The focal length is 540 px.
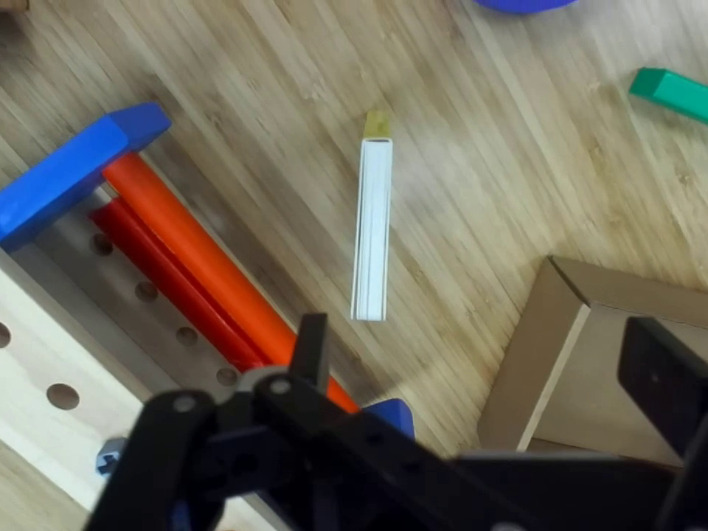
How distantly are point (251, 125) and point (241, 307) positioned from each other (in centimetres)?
10.8

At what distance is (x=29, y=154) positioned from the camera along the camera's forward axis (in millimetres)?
332

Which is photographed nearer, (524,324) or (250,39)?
(250,39)

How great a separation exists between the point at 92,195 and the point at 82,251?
39 millimetres

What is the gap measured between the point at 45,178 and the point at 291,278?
160mm

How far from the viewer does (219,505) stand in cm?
11.4

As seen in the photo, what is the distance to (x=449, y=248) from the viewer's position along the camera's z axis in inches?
13.74

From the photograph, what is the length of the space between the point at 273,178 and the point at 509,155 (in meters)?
0.144

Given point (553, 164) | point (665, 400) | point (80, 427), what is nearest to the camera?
point (665, 400)

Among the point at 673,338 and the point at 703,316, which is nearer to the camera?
the point at 673,338

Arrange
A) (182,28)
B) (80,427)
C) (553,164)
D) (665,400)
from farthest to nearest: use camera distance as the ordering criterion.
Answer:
1. (553,164)
2. (182,28)
3. (80,427)
4. (665,400)

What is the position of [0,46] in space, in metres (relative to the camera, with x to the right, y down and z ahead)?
(-0.194, -0.120, 0.307)

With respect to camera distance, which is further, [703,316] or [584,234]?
[584,234]

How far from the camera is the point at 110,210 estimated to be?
33.5 cm

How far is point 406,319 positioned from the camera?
14.59 inches

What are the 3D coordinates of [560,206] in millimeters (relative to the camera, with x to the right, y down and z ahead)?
(130, -37, 335)

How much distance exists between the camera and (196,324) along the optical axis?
14.29 inches

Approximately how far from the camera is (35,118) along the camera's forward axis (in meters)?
0.323

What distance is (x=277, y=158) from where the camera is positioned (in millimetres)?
329

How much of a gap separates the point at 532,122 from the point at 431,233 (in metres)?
0.090

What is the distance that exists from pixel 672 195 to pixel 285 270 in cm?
25.0

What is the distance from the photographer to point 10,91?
1.040 feet

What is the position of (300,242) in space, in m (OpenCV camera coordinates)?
(-0.034, -0.015, 0.350)
